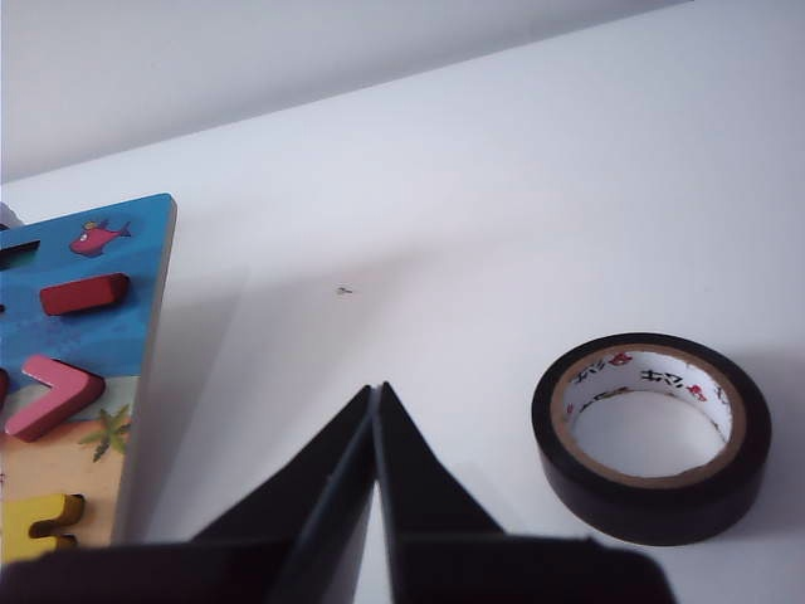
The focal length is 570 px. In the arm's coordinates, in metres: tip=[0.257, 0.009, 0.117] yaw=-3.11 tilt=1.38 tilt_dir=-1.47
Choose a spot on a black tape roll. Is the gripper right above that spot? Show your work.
Black tape roll: pixel (653, 434)
Going straight down, the gripper lands at: (427, 536)
Error right in the image ≈ 0.071 m
Error up in the image ≈ 0.022 m
Image right, in the arm's axes = (cos(yaw), sin(yaw)) = (cos(-3.11), sin(-3.11)) = (-1.000, -0.032)
Image up, in the arm's axes = (-sin(yaw), cos(yaw)) = (0.032, -1.000)
Move = error right × image right + error up × image up = 0.071 × (-1.000, -0.032) + 0.022 × (0.032, -1.000) = (-0.070, -0.024) m
New position = tip + move = (0.257, 0.009) + (-0.070, -0.024) = (0.187, -0.015) m
Distance to move = √((-0.070)² + (-0.024)²) = 0.074 m
Lined up (within 0.02 m)? 0.074 ≥ 0.02, so no
